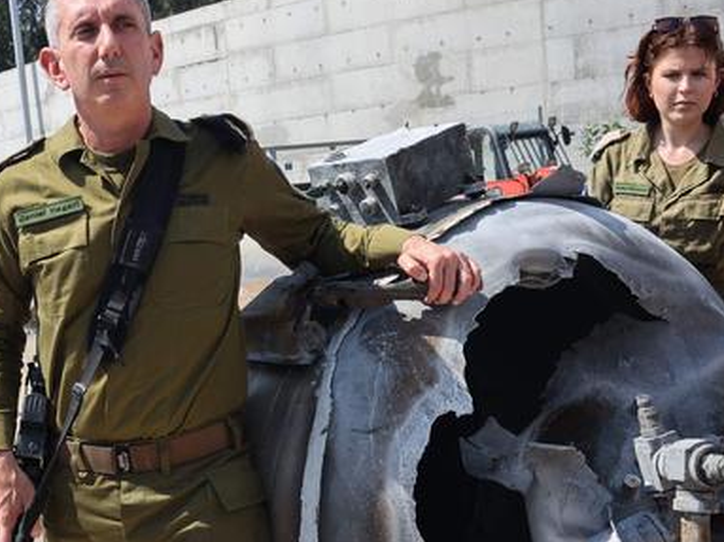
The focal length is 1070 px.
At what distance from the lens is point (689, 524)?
1.95 metres

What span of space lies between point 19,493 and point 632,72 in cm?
207

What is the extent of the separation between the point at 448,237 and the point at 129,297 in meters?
0.63

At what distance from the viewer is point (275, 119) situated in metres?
16.9

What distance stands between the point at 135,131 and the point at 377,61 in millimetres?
13556

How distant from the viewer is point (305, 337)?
212 centimetres

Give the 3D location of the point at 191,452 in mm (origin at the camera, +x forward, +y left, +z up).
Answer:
(2029, 324, -346)

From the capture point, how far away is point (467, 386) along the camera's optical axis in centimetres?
206

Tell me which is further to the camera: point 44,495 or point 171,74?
point 171,74

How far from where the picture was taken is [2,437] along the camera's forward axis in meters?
2.07

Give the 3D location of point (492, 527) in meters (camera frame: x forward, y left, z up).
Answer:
(2.24, -0.27, -0.53)

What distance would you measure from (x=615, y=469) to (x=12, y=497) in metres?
1.17

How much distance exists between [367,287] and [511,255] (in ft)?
0.92

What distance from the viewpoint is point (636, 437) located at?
2133 millimetres

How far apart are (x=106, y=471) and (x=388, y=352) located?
584 mm

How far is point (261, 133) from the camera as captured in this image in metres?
17.1

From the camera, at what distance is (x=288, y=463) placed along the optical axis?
2.02 metres

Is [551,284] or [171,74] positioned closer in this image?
[551,284]

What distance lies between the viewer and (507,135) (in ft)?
32.8

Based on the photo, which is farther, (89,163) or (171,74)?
(171,74)

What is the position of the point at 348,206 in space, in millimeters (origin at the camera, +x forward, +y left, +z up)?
(2354, 30, 141)
